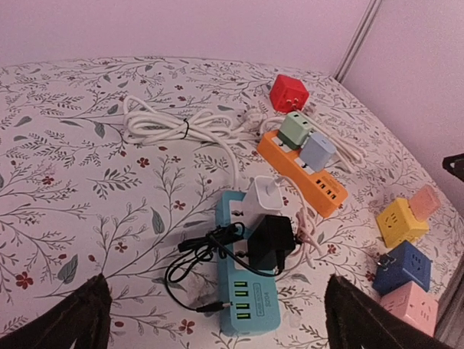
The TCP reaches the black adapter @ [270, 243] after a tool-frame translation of 44 millimetres right, 64 millimetres down and 97 millimetres forward.
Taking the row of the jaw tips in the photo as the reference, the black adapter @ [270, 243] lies above it.
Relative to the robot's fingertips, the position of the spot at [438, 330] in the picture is lower.
